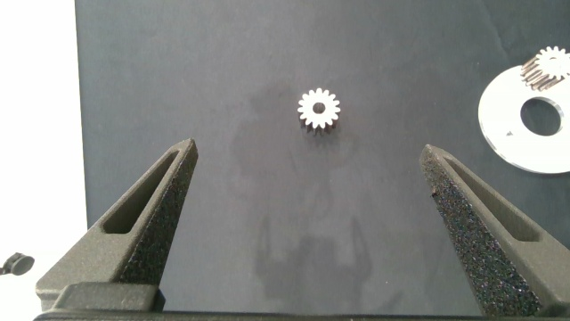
Of the smaller gear near (319, 111) or the white disc near (537, 152), which one would someone be wrong to call the one on the left in this photo?
A. the smaller gear
B. the white disc
=> B. the white disc
Which side edge, left or right, could the white disc near (537, 152) reach with the shorter sideways trip?
A. right
B. left
=> A. right
